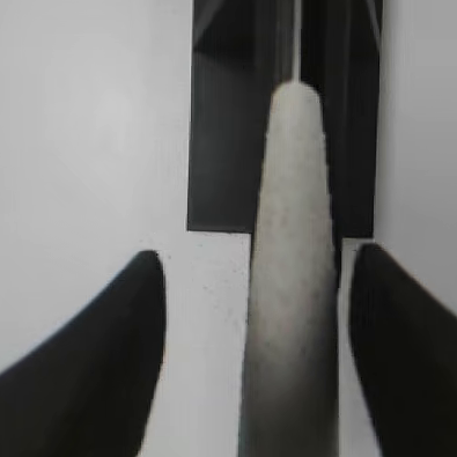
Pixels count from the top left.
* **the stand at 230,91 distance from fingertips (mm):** 125
